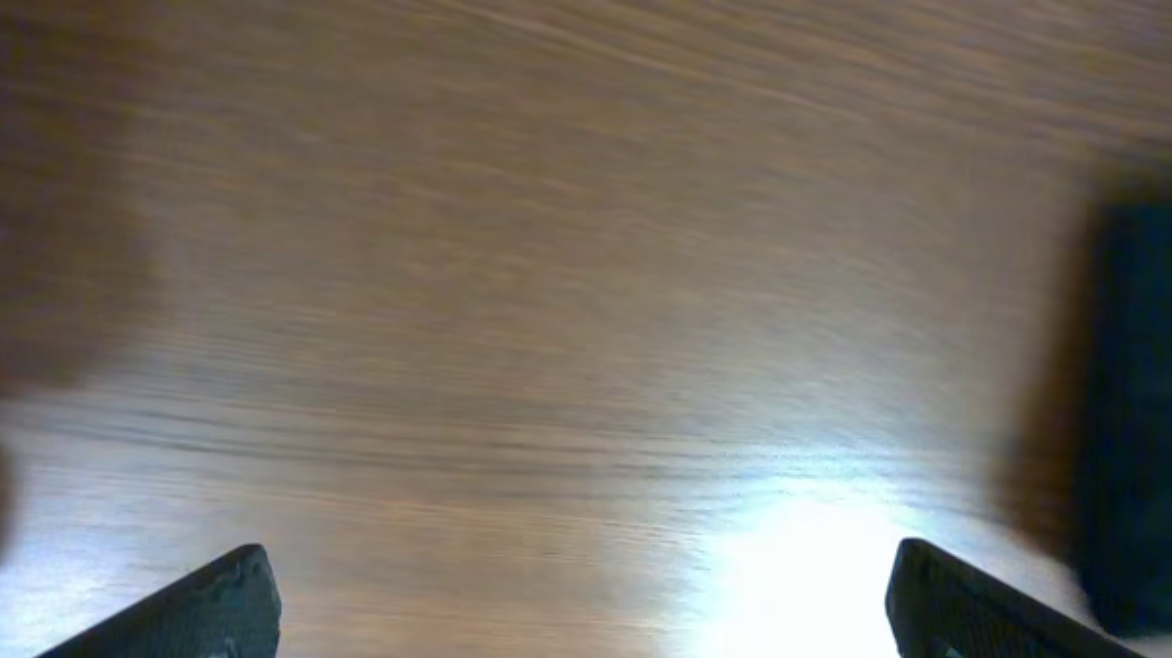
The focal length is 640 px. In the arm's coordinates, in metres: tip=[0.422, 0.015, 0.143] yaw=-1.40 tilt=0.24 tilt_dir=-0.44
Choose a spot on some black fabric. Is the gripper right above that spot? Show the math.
Black fabric: at (1143, 467)
Going straight down, the gripper lands at: (531, 338)
Gap right in the picture ~ 0.274 m
Gap up in the picture ~ -0.064 m
Picture right, in the arm's axes = (cos(yaw), sin(yaw)) = (cos(-1.40), sin(-1.40)) = (0.170, -0.985)
Picture up, in the arm's axes = (-sin(yaw), cos(yaw)) = (0.985, 0.170)
Move = gap right * picture right + gap up * picture up = 0.274 * (0.170, -0.985) + (-0.064) * (0.985, 0.170) = (-0.016, -0.281) m
Target = tip + move = (0.422, 0.015) + (-0.016, -0.281) = (0.406, -0.266) m
Distance to move = sqrt((-0.016)**2 + (-0.281)**2) = 0.281 m
Lined up (within 0.02 m)? 0.281 >= 0.02, so no
